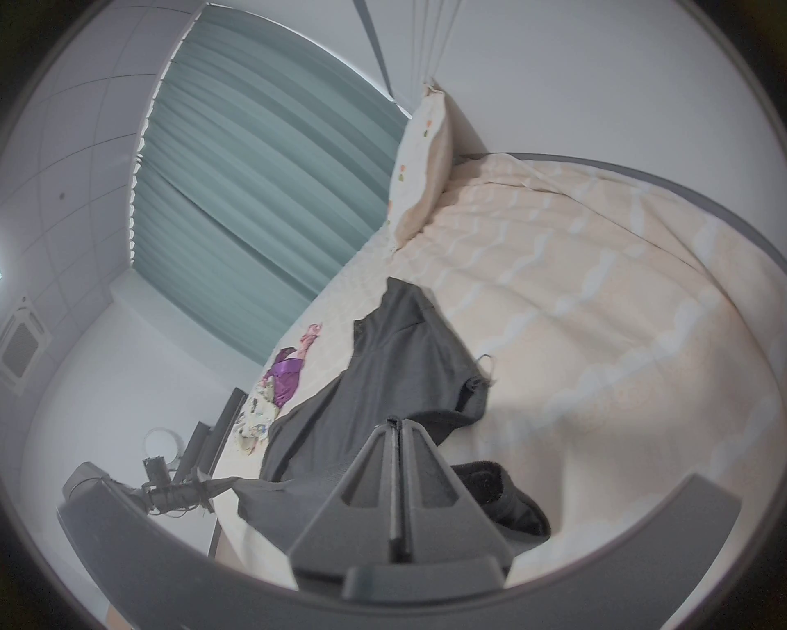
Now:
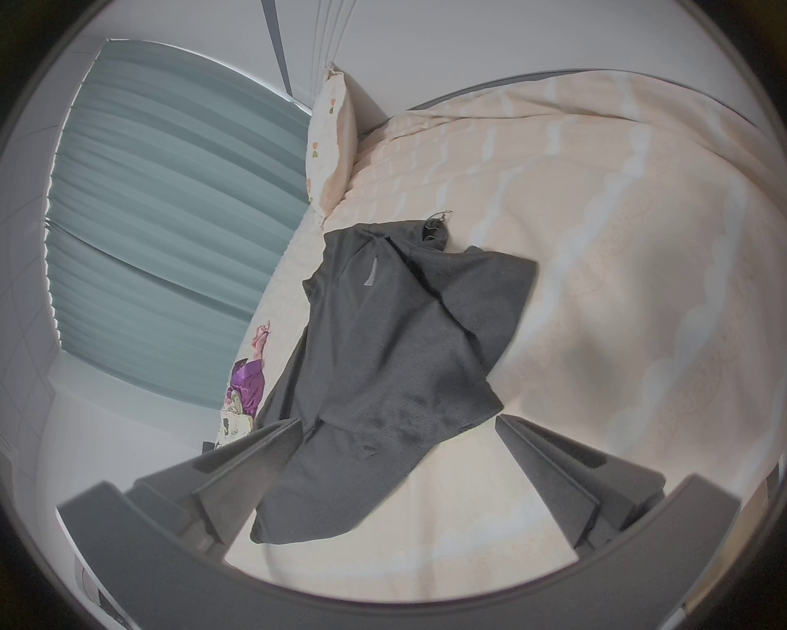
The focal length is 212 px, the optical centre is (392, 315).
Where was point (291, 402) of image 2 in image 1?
[309, 432]
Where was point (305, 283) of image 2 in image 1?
[356, 323]
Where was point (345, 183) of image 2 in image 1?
[426, 215]
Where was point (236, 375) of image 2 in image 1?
[277, 366]
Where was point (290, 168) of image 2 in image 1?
[380, 168]
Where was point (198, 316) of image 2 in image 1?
[265, 282]
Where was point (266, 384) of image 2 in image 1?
[298, 389]
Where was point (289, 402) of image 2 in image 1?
[308, 431]
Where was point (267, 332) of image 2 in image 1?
[316, 335]
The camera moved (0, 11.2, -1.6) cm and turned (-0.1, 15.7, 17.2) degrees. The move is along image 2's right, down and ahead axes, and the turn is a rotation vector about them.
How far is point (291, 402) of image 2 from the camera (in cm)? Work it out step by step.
Match in image 1: (309, 432)
Lens distortion: too large to triangulate
Depth: about 30.7 cm
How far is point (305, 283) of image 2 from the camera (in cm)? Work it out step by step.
Match in image 1: (356, 323)
Lens distortion: small
Without the rotation = (356, 323) rotated by (0.1, -15.7, -17.2) degrees = (297, 344)
Shift in y = 344 - 283 = 61 px
Pixels from centre = 344 - 315 = 29 px
Depth = (focal length * move down - pixels from centre * move ahead) / shift = (212 * 11.2 - 29 * (-1.6)) / 61 = (2374.4 - (-46.4)) / 61 = 2420.8 / 61 = 39.7 cm
